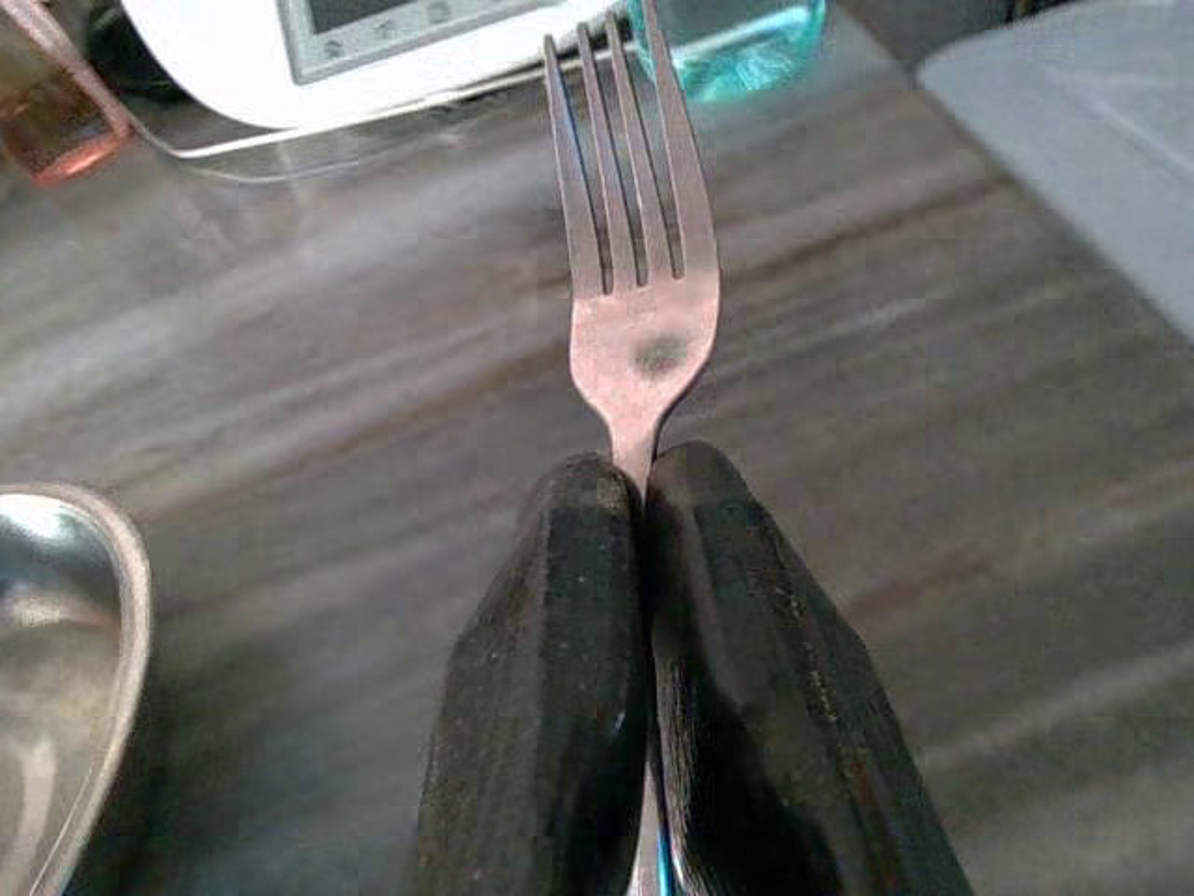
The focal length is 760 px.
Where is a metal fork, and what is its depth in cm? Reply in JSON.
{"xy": [644, 322], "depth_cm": 11.3}
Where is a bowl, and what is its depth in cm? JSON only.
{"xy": [77, 630], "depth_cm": 17.4}
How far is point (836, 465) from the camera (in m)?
0.15
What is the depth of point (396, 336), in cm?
22.8
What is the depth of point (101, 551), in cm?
16.4
